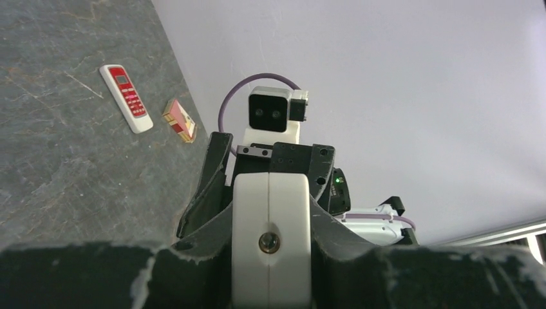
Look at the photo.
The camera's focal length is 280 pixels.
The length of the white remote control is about 13.5 centimetres.
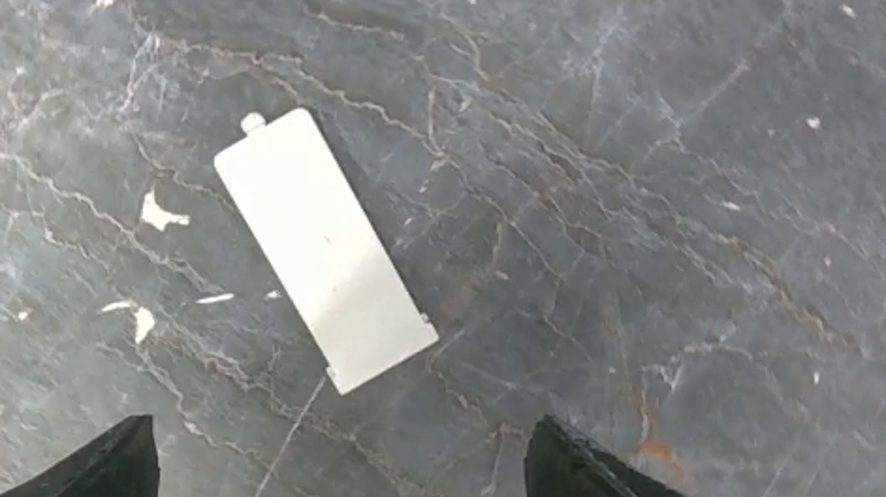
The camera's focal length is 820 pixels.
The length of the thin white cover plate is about 6.2 centimetres.
